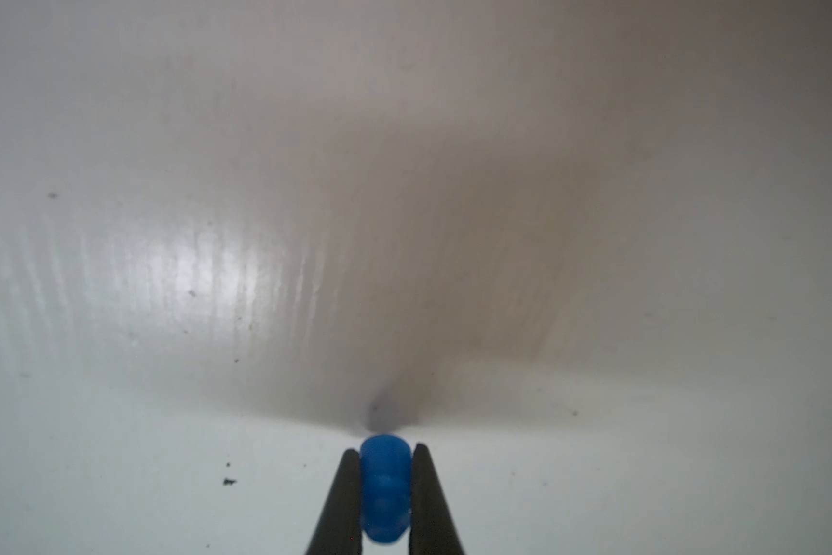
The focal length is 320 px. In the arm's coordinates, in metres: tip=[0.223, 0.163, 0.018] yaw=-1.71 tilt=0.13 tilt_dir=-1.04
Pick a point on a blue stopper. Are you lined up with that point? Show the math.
Blue stopper: pixel (385, 497)
Going straight down, the gripper lands at: (378, 468)
Error right in the image ≈ 0.001 m
Error up in the image ≈ 0.003 m
Image right, in the arm's axes = (cos(yaw), sin(yaw)) = (cos(-1.71), sin(-1.71)) = (-0.139, -0.990)
Image up, in the arm's axes = (-sin(yaw), cos(yaw)) = (0.990, -0.139)
Move = error right · image right + error up · image up = 0.001 · (-0.139, -0.990) + 0.003 · (0.990, -0.139) = (0.003, -0.001) m
New position = tip + move = (0.223, 0.163) + (0.003, -0.001) = (0.226, 0.162) m
Length of the move = √(0.003² + (-0.001)²) = 0.003 m
Lined up (within 0.02 m)? 0.003 < 0.02, so yes
